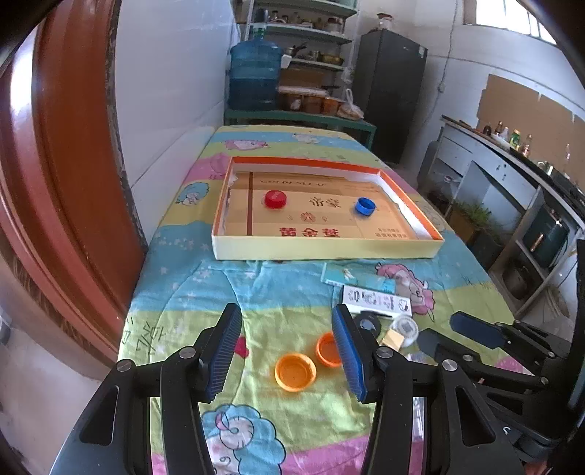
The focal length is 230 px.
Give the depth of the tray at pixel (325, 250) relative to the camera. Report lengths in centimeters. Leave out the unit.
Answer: 24.3
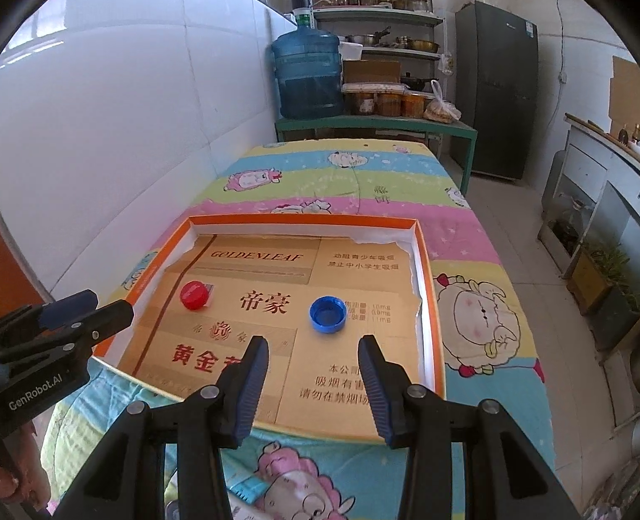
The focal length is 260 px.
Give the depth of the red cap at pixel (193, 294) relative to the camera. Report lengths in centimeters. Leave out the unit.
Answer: 23.4
